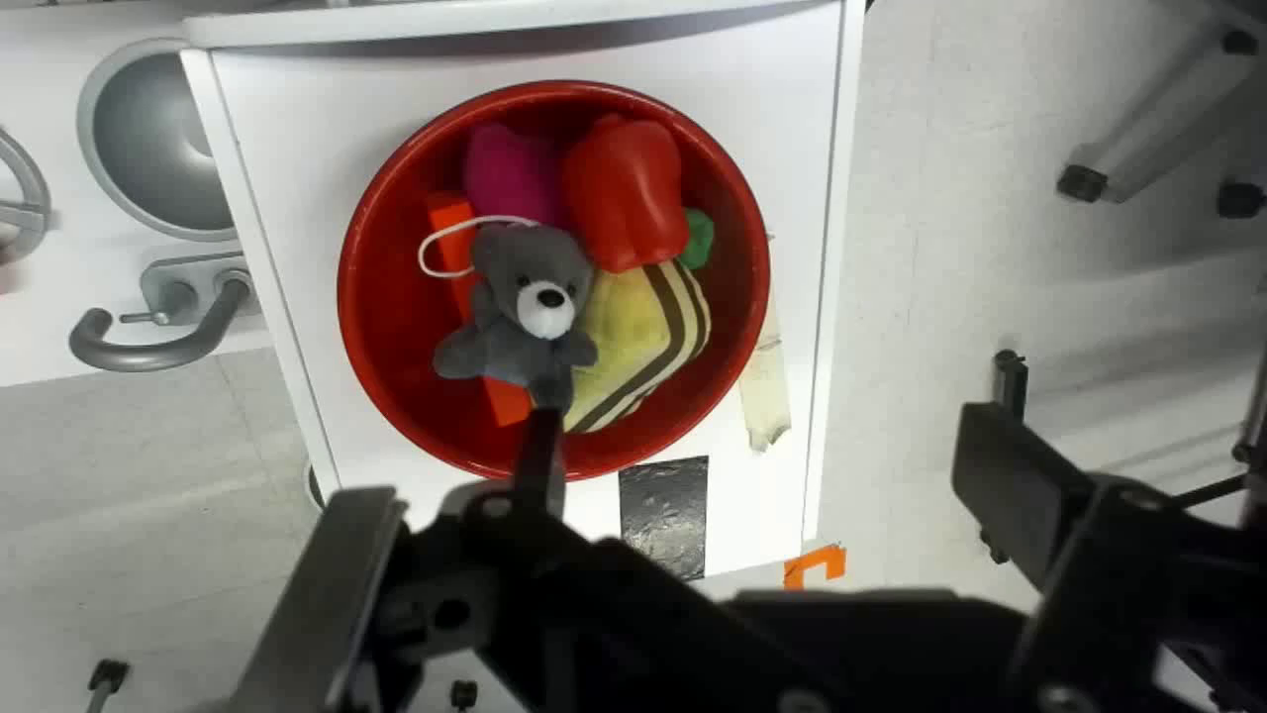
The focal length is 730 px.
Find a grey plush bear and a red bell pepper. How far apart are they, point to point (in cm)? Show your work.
Grey plush bear: pixel (521, 345), depth ≈ 24.9 cm
Red bell pepper: pixel (622, 164), depth ≈ 23.1 cm
Gap in the image plane ≈ 6.7 cm
Depth gap = 24.9 - 23.1 = 1.8 cm
Total distance = √(gap in the image plane² + depth gap²) = √(6.7² + 1.8²) = 6.9 cm
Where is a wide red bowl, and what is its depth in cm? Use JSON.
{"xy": [398, 310], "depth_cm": 27.7}
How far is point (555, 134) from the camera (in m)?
0.259
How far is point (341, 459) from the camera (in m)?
0.333
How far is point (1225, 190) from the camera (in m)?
1.327
